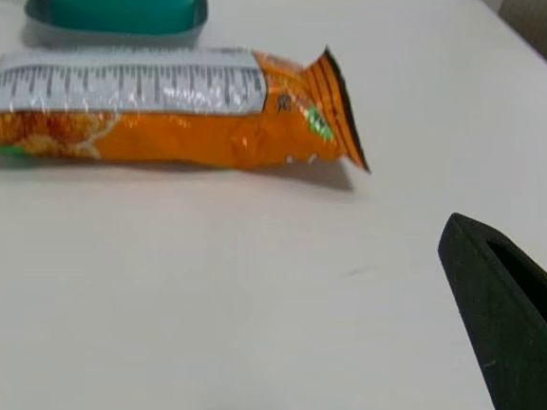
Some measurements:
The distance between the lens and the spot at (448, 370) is 10.0 inches.
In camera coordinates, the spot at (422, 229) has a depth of 12.9 inches.
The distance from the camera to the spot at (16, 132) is 11.5 inches.
